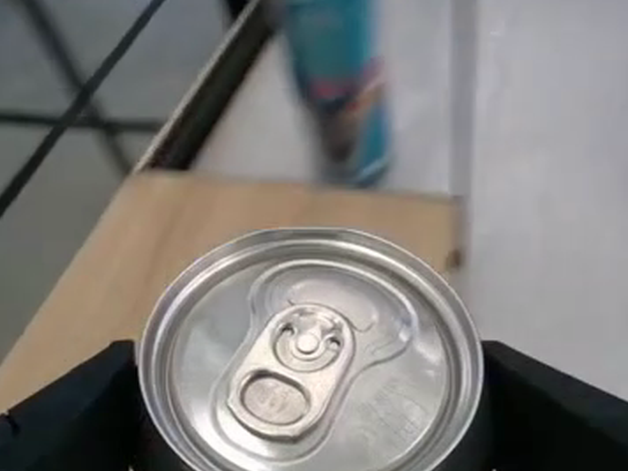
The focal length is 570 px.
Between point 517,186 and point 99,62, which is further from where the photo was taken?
point 99,62

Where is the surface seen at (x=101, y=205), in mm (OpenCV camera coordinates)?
(-671, -94, 1748)

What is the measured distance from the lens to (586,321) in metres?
0.284

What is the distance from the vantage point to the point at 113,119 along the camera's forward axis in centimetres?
201.3

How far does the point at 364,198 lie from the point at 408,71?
0.585 feet

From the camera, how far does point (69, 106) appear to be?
214.6 cm

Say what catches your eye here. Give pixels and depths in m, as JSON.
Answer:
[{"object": "silver canned beverage", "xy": [307, 362], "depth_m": 0.089}]

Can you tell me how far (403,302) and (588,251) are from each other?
246 mm

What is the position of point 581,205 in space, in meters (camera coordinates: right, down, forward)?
(0.144, -0.016, 0.329)

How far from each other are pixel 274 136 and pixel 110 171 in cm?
156.7

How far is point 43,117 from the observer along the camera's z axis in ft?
7.048

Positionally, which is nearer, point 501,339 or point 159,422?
point 159,422

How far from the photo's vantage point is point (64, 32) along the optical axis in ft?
8.307

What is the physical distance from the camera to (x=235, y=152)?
0.415 m

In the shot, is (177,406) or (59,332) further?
(59,332)

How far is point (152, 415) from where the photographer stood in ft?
0.272

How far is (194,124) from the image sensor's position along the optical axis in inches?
16.56

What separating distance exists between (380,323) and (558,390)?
2.8 centimetres
